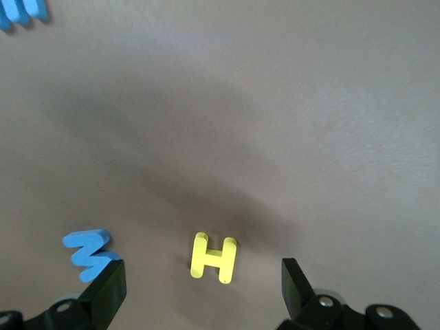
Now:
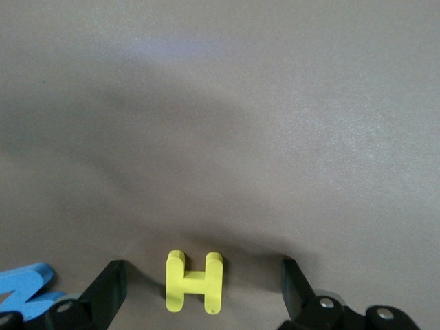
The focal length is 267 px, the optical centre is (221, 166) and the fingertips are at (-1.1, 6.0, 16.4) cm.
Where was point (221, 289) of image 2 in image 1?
[233, 266]
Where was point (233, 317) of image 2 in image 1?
[240, 288]
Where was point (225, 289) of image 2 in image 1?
[237, 264]
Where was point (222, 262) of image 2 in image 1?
[235, 245]
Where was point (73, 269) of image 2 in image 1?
[124, 236]
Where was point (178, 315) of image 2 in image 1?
[198, 281]
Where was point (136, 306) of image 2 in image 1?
[167, 270]
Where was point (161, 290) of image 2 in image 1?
[188, 260]
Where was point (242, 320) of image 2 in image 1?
[247, 291]
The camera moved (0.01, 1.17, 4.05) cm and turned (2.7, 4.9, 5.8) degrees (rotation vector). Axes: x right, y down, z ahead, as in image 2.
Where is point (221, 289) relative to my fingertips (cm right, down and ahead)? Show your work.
Same point in image 1: (233, 266)
Lens distortion: small
Without the rotation = (233, 266) rotated by (-2.7, -4.9, -5.8) degrees = (221, 280)
Parallax in y = 280 - 289 = -9 px, too small to triangulate
Estimated depth ≈ 14.5 cm
Right of the camera = (x - centre x) · depth / focal length = (221 - 221) · 14.5 / 267 = 0.0 cm
Down from the camera = (y - centre y) · depth / focal length = (289 - 166) · 14.5 / 267 = 6.7 cm
From the fingertips = (right, down, depth) - fingertips = (0.0, 6.7, 14.5) - (-1.1, 6.0, 16.4) = (1.1, 0.7, -1.9) cm
Would closing now pinch that exact spot? yes
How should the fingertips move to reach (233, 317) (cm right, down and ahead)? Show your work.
Same point in image 1: (240, 288)
Lens distortion: small
Without the rotation = (240, 288) rotated by (-2.7, -4.9, -5.8) degrees = (230, 301)
Parallax in y = 301 - 317 = -16 px
Pixels from centre = 301 - 166 = 135 px
Depth = (focal length · move down - pixels from centre · move ahead) / parallax = (267 · 1.17 - 135 · 4.05) / (-16) = (312.39 - 546.75) / (-16) = -234.36 / (-16) = 14.6 cm
Right of the camera = (x - centre x) · depth / focal length = (233 - 221) · 14.6 / 267 = 0.7 cm
Down from the camera = (y - centre y) · depth / focal length = (317 - 166) · 14.6 / 267 = 8.3 cm
From the fingertips = (right, down, depth) - fingertips = (0.7, 8.3, 14.6) - (-1.1, 6.0, 16.4) = (1.8, 2.3, -1.8) cm
Would closing now pinch that exact spot? no
